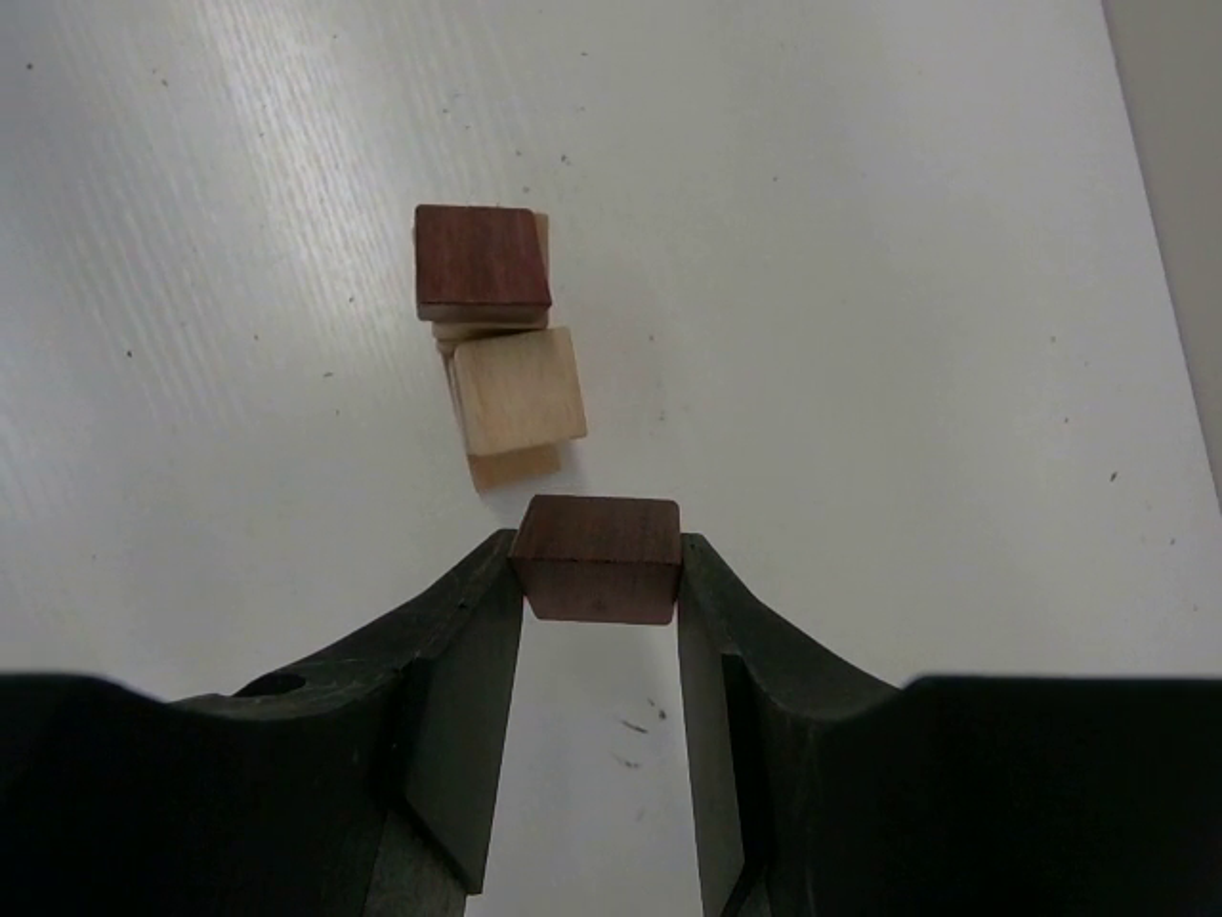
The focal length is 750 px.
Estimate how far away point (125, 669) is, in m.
0.24
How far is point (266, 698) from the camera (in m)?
0.07
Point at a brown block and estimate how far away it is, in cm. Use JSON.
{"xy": [596, 558], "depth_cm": 13.4}
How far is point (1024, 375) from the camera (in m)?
0.32
